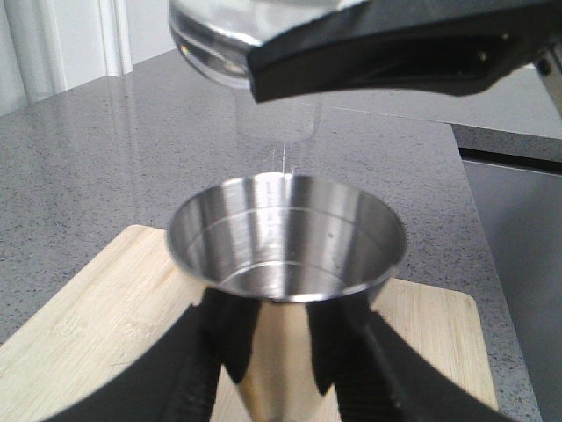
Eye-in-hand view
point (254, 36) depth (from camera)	0.104 m
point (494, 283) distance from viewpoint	0.367 m
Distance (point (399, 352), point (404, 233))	0.023 m
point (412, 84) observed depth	0.125 m
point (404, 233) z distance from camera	0.086 m
